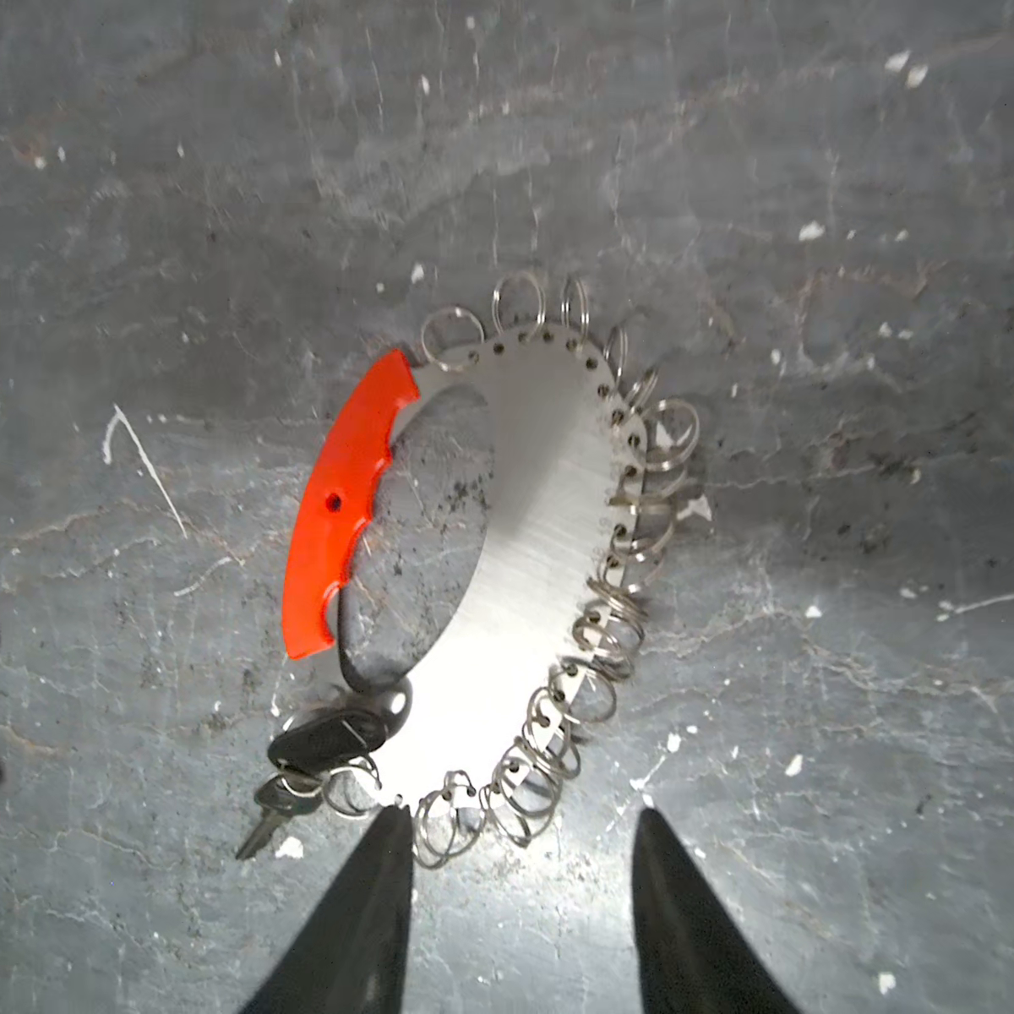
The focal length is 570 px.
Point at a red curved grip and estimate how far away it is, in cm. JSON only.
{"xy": [338, 501], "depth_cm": 22.2}
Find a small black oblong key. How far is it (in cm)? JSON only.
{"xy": [344, 733], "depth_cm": 20.9}
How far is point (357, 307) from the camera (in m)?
0.228
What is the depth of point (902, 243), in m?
0.178
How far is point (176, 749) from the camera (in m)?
0.241
